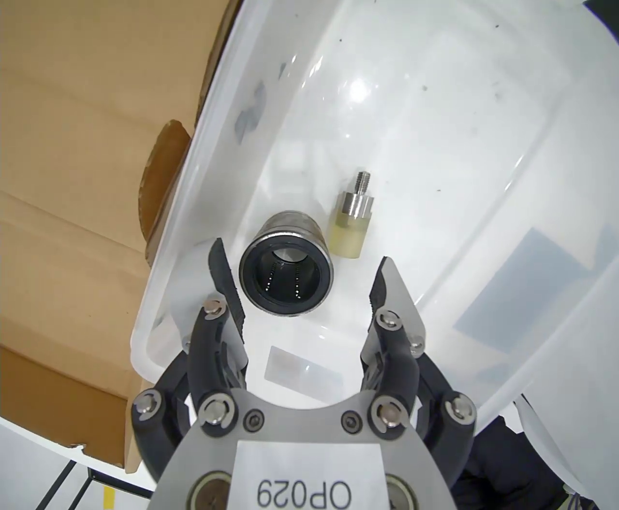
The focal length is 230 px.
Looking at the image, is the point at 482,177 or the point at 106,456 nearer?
the point at 482,177

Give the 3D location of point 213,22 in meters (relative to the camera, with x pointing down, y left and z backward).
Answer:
(-0.113, 0.041, -0.104)

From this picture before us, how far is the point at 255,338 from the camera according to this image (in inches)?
8.80

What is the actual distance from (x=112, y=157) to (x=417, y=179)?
199 millimetres

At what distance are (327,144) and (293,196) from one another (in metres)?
0.04

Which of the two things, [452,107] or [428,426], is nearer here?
[428,426]

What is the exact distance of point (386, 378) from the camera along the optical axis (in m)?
0.07

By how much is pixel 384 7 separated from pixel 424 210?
0.454 ft

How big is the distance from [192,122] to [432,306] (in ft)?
0.78

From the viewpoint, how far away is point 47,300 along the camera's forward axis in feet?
0.70

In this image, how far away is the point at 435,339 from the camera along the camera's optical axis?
22.6 cm

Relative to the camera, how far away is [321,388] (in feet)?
0.52

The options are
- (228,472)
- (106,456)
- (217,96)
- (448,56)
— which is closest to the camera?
(228,472)

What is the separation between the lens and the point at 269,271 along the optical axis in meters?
0.14

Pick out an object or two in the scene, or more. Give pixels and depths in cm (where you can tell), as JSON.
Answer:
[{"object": "tray wall", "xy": [202, 159], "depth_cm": 7.7}, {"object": "metal sleeve", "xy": [285, 262]}, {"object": "small stud", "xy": [351, 223], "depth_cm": 16.3}]

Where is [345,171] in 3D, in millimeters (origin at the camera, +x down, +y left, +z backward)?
(-62, -35, -169)

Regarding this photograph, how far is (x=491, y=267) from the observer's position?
7.87 inches

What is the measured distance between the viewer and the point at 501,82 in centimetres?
14.9
